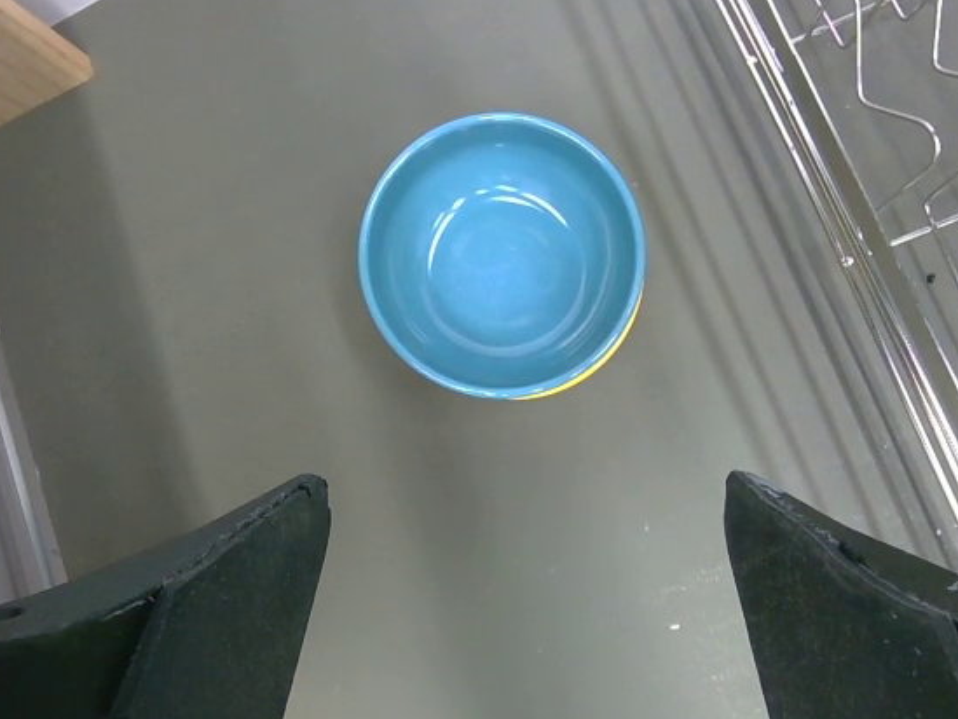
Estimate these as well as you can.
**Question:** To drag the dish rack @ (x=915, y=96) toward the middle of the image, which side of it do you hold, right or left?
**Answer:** left

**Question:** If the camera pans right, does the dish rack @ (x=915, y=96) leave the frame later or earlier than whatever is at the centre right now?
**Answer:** later

